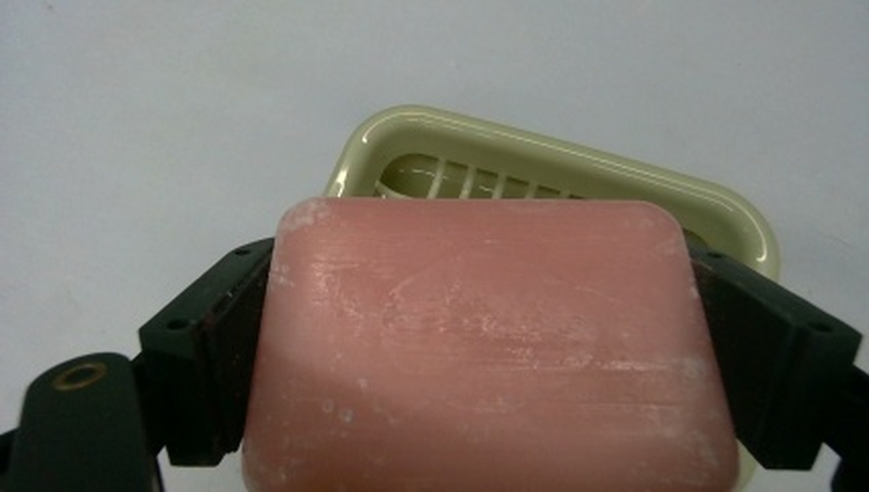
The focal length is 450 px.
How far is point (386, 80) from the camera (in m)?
0.176
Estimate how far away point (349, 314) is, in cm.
7.1
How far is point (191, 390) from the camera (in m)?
0.064
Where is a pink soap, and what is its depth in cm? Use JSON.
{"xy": [486, 357], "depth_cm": 6.7}
